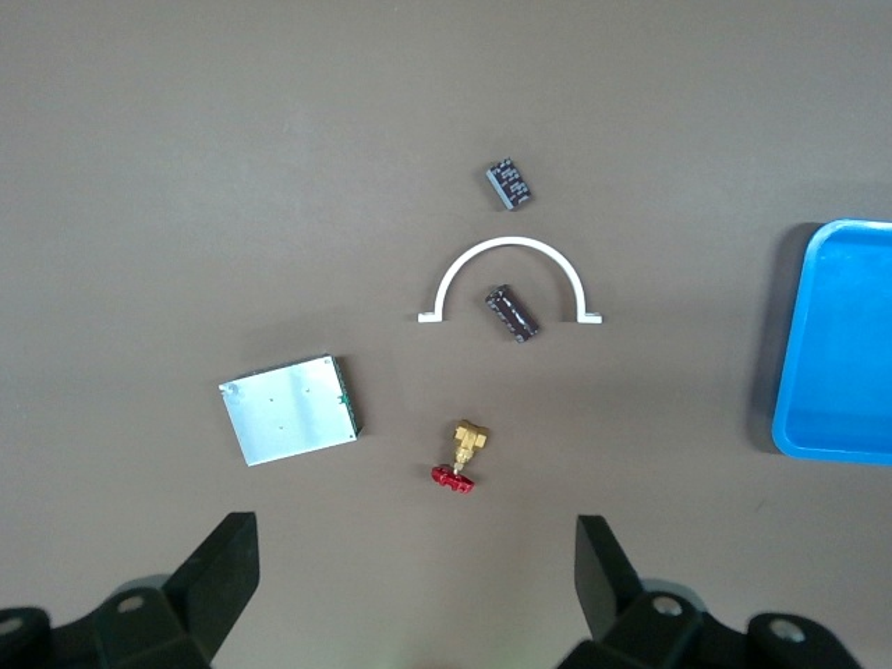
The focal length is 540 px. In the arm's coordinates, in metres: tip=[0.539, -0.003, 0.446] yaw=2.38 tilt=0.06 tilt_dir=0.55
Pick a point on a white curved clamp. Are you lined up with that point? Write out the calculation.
White curved clamp: at (435, 317)
Spot straight below the gripper: (447, 338)
Offset right in the image ≈ -0.012 m
Offset up in the image ≈ 0.027 m
Image right, in the arm's axes = (cos(yaw), sin(yaw)) = (cos(2.38), sin(2.38)) = (-0.724, 0.690)
Image up, in the arm's axes = (-sin(yaw), cos(yaw)) = (-0.690, -0.724)
Move = offset right · image right + offset up · image up = -0.012 · (-0.724, 0.690) + 0.027 · (-0.690, -0.724) = (-0.010, -0.028) m
New position = tip + move = (0.539, -0.003) + (-0.010, -0.028) = (0.529, -0.031) m
Length of the move = √((-0.010)² + (-0.028)²) = 0.030 m
Lined up (within 0.02 m)? 0.030 ≥ 0.02, so no
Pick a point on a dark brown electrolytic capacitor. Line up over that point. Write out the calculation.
Dark brown electrolytic capacitor: at (503, 300)
Spot straight below the gripper: (447, 338)
Offset right in the image ≈ 0.062 m
Offset up in the image ≈ 0.044 m
Image right, in the arm's axes = (cos(yaw), sin(yaw)) = (cos(2.38), sin(2.38)) = (-0.724, 0.690)
Image up, in the arm's axes = (-sin(yaw), cos(yaw)) = (-0.690, -0.724)
Move = offset right · image right + offset up · image up = 0.062 · (-0.724, 0.690) + 0.044 · (-0.690, -0.724) = (-0.075, 0.011) m
New position = tip + move = (0.539, -0.003) + (-0.075, 0.011) = (0.464, 0.008) m
Length of the move = √((-0.075)² + 0.011²) = 0.076 m
Lined up to begin with (within 0.02 m)? 0.076 ≥ 0.02, so no
